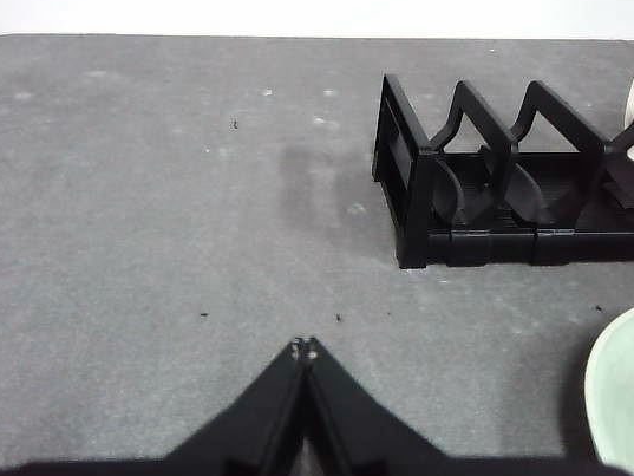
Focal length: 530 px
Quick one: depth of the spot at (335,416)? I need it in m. ~0.090 m
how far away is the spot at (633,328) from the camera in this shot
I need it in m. ~0.259 m
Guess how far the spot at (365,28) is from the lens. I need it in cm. ~70.7 cm
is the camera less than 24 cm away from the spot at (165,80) Nope
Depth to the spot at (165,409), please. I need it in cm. ~23.8 cm
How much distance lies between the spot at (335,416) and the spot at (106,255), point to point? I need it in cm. ~26.8 cm
